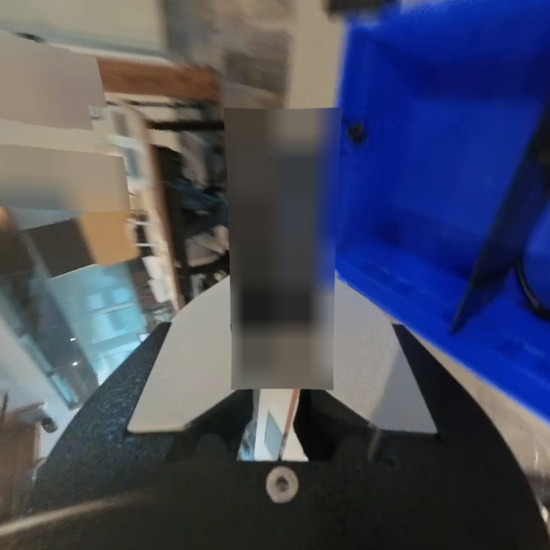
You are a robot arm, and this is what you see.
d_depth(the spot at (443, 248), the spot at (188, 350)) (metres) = 0.22
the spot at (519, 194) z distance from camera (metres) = 0.18
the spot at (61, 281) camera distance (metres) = 3.65
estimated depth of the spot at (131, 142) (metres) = 1.53
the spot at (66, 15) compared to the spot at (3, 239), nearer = spot at (66, 15)
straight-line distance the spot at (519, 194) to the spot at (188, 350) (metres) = 0.23
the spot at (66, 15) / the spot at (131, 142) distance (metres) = 2.08
